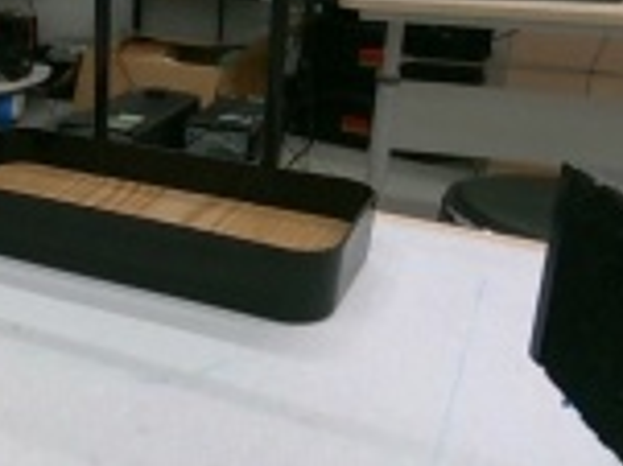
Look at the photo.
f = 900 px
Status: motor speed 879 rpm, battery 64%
(1) Order the spot at pixel column 484, row 113 and the spot at pixel column 365, row 451 by distance to the camera: which is closest?
Solution: spot at pixel column 365, row 451
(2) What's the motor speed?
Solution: The motor speed is 879 rpm.
(3) Tell me the distance from the viewpoint to the tray at column 142, row 253. Measure in inches.
Solution: 14
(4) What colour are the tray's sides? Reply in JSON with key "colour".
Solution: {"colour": "black"}
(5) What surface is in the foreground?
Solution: A white tabletop
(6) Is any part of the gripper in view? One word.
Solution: Yes
